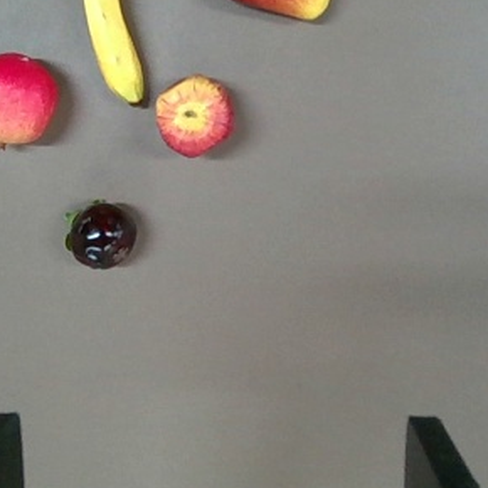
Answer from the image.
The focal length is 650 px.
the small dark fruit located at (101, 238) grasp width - 2.4 inches
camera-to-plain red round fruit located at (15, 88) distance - 21.8 inches
